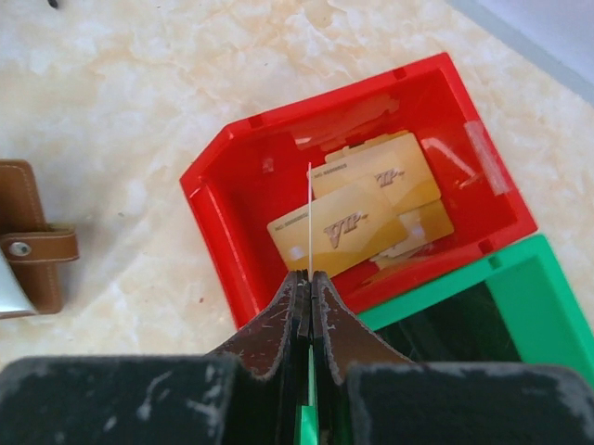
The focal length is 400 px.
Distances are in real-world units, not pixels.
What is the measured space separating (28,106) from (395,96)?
0.264 meters

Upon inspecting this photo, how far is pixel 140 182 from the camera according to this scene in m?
0.295

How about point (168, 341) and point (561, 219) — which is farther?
point (561, 219)

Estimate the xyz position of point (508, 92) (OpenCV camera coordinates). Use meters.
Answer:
(0.174, -0.107, 0.319)

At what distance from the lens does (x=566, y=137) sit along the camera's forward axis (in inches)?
12.32

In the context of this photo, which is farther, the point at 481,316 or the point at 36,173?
the point at 36,173

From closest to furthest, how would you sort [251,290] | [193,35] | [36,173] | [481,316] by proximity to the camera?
[251,290]
[481,316]
[36,173]
[193,35]

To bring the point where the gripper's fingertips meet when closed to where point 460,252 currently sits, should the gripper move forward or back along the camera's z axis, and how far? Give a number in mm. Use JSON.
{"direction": "forward", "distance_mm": 62}

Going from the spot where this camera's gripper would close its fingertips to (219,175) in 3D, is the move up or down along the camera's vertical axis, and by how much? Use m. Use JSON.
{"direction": "up", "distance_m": 0.051}

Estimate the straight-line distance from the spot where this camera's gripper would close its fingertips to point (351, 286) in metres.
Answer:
0.134

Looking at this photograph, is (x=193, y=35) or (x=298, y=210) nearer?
(x=298, y=210)

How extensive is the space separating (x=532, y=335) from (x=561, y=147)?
6.43 inches

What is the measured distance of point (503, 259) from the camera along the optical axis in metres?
0.210

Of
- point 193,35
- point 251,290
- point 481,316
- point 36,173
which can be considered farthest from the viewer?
point 193,35

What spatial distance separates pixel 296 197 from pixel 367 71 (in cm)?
12.0

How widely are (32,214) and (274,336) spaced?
20.4 cm

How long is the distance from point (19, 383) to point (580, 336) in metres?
0.247

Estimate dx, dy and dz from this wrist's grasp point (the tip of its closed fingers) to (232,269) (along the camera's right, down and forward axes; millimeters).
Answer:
(-43, 7, 96)

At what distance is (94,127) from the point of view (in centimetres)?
30.2

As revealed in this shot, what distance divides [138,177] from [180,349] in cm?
12.5

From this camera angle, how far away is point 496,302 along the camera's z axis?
268mm

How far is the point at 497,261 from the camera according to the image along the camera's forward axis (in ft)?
0.688

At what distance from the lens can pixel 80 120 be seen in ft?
0.992

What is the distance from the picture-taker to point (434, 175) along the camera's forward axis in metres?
0.288

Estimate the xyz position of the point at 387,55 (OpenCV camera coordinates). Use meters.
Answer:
(0.074, -0.136, 0.322)

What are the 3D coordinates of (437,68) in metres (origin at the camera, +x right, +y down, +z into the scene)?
(0.083, -0.091, 0.231)

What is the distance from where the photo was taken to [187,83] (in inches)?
12.24
